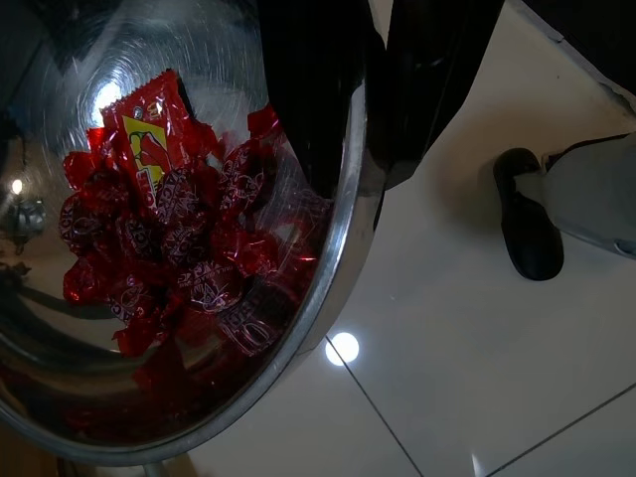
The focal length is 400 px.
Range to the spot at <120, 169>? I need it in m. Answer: Roughly 0.158m
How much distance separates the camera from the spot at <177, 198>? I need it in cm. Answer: Roughly 14.4cm
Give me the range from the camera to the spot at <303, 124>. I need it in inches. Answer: Roughly 2.7in
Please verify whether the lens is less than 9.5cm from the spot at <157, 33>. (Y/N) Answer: N
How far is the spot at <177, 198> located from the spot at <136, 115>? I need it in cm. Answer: Roughly 3.9cm
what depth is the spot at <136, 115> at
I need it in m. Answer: Roughly 0.154m
